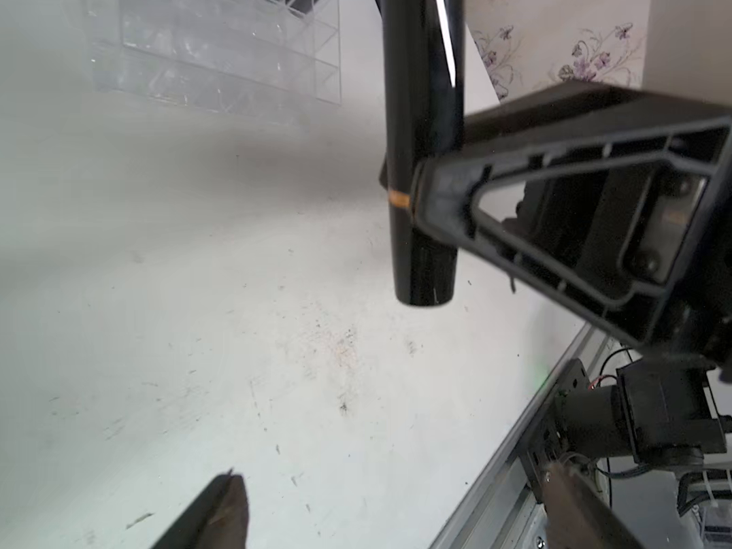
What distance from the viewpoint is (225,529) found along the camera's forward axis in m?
0.089

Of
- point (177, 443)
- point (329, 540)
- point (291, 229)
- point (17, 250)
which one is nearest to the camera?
point (17, 250)

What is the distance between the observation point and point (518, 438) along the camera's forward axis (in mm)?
430

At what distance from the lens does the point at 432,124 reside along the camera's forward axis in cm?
10.7

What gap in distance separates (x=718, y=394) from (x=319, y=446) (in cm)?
34.5

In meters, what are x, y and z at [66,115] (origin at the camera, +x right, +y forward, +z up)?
(-0.146, 0.230, 0.074)

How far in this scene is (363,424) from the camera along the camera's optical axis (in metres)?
0.306

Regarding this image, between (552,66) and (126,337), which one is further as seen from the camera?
(552,66)

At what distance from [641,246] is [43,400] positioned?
223 mm

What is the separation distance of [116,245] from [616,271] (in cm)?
21.8

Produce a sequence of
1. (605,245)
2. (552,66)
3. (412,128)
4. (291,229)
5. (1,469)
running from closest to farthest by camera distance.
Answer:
(412,128) < (605,245) < (1,469) < (291,229) < (552,66)

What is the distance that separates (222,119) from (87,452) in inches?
7.36

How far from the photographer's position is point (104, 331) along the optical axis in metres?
0.216

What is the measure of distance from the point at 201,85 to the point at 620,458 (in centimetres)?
50.3

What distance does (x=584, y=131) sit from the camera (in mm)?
110

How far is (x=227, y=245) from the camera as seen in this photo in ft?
0.891

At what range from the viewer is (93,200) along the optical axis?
228 millimetres

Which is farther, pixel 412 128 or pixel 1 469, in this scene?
pixel 1 469

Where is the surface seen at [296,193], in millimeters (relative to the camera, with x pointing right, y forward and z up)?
(-48, 320, 54)

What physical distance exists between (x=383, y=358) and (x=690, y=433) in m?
0.269

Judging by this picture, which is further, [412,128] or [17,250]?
[17,250]

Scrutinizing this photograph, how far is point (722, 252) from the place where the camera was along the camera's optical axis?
0.118 m

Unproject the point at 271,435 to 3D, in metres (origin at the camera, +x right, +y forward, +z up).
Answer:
(-0.050, 0.259, -0.080)
